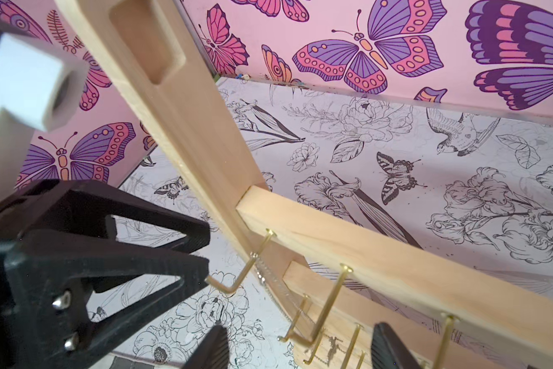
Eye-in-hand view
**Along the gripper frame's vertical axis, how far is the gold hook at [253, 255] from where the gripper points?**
Down 1.0 inches.

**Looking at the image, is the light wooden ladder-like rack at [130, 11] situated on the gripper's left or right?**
Left.

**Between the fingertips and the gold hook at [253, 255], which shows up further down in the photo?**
The fingertips.

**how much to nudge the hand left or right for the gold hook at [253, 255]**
Left 1.1 inches.

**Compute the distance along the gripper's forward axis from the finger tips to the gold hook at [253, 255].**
Around 2.7 inches.

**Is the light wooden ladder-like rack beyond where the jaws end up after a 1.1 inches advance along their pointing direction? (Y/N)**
Y.

